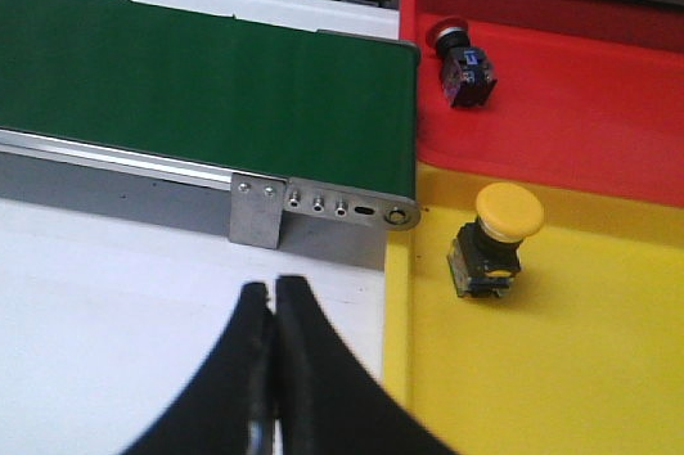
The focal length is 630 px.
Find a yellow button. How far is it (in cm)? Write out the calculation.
Position in the image: (511, 212)
Opposite edges: (495, 183), (522, 237)
Size in pixels = √((522 - 495)² + (237 - 183)²) = 60 px
True size ≈ 3.6 cm
Distance from the camera = focal length × true size / size in pixels = 630 × 3.6 / 60 = 37.8 cm
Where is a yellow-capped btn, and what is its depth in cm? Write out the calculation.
Position in the image: (482, 257)
Opposite edges: (462, 226), (518, 256)
Size in pixels = √((518 - 462)² + (256 - 226)²) = 64 px
True size ≈ 3.7 cm
Distance from the camera = focal length × true size / size in pixels = 630 × 3.7 / 64 = 36.4 cm
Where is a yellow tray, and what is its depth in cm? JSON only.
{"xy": [553, 379], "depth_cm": 37.1}
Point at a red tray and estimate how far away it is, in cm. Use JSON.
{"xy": [583, 113], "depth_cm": 53.3}
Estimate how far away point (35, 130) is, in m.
0.390
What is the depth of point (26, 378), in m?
0.356
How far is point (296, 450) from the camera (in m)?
0.071
